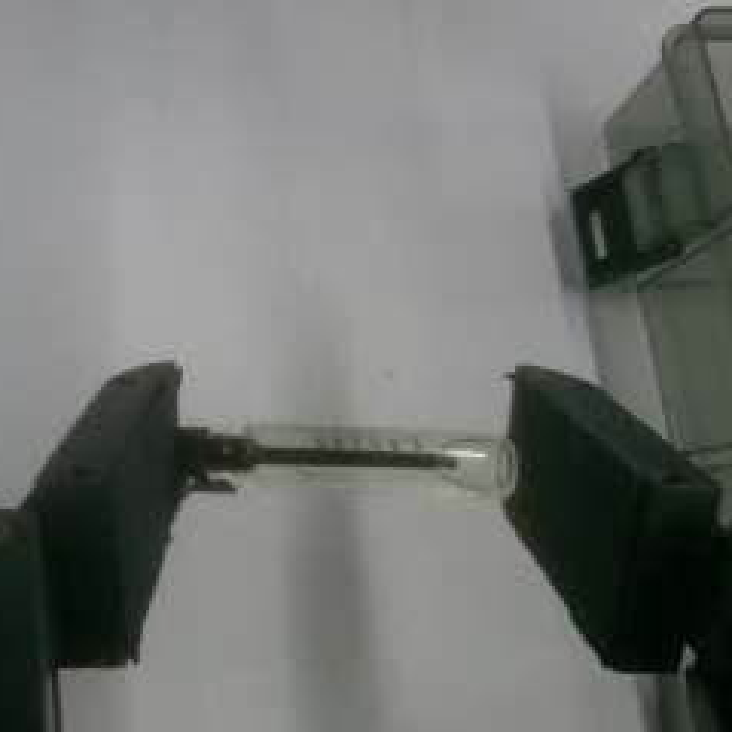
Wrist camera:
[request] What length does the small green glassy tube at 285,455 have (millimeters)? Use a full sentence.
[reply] At full length, the small green glassy tube at 285,455 measures close to 39 millimeters.
